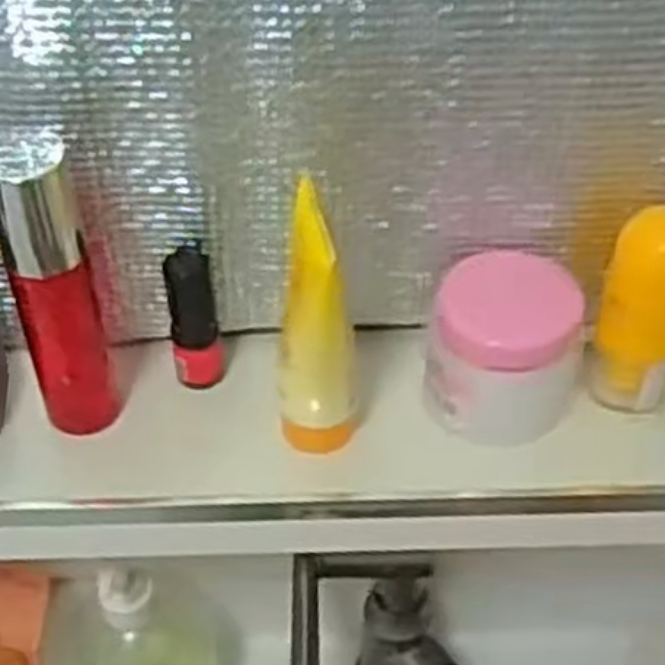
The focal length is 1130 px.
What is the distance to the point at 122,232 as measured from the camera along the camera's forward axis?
46.4 cm

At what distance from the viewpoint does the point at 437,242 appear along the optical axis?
47.6cm

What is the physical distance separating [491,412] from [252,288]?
0.377 ft

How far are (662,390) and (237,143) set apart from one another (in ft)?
0.687

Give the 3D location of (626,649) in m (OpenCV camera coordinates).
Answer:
(0.177, 0.192, 0.683)

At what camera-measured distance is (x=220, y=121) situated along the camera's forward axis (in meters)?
0.425

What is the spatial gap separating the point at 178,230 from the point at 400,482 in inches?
6.08

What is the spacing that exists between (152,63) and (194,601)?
0.360 meters

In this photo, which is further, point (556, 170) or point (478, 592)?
point (478, 592)

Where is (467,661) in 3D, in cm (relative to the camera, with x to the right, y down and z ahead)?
(8.5, 20.8, 70.4)

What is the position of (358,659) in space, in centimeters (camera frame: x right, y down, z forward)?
(1.6, 20.1, 68.1)

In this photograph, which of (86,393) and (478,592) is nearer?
(86,393)

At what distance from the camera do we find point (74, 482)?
50.0 cm

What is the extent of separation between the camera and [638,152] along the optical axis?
445 mm

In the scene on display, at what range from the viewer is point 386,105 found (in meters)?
0.433

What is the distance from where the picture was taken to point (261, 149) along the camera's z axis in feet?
1.424

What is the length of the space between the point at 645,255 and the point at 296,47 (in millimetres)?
153

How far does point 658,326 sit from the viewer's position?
1.506 feet

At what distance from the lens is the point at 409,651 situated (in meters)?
0.631

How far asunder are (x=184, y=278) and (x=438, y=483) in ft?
0.503
